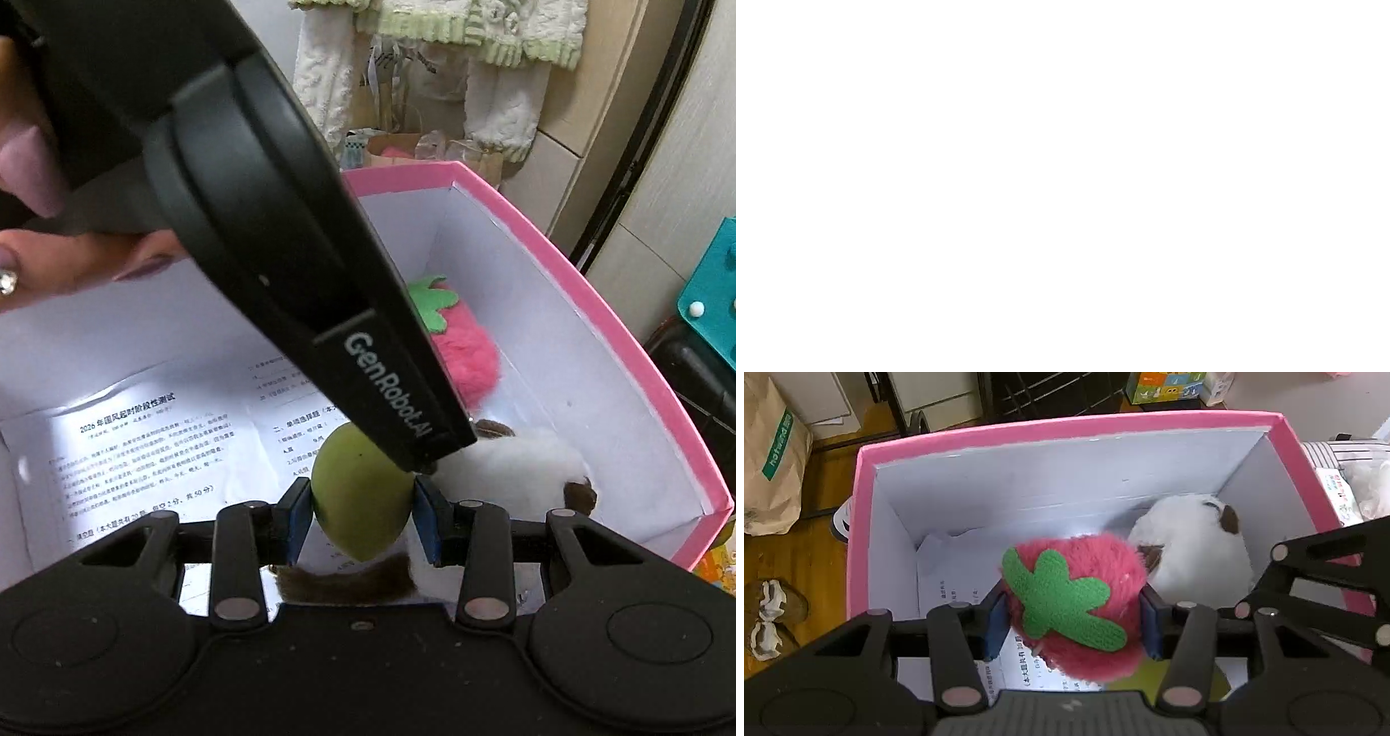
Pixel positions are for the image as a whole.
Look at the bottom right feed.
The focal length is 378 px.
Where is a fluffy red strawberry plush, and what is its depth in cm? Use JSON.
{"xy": [1071, 602], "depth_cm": 13.1}
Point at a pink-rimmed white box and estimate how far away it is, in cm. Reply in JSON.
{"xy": [1065, 422], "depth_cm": 15.3}
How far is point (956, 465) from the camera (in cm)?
15.7
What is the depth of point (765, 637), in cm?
66.6
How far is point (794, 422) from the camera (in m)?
0.724
